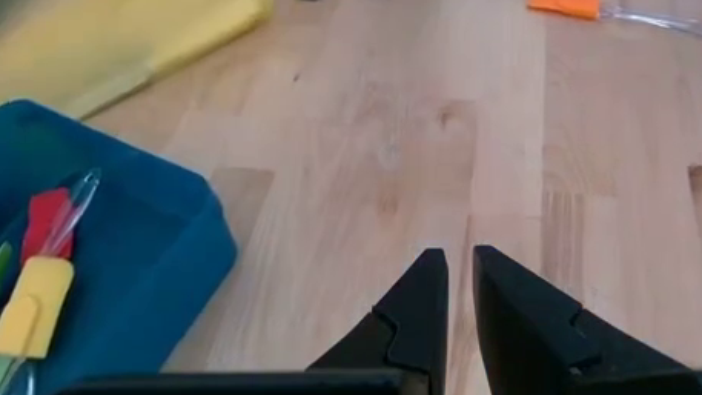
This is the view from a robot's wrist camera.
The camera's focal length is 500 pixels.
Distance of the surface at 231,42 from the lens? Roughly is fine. approx. 0.45 m
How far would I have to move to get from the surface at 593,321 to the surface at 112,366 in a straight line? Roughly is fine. approx. 0.26 m
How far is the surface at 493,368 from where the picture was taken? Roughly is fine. approx. 0.09 m
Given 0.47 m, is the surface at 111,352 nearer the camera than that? yes
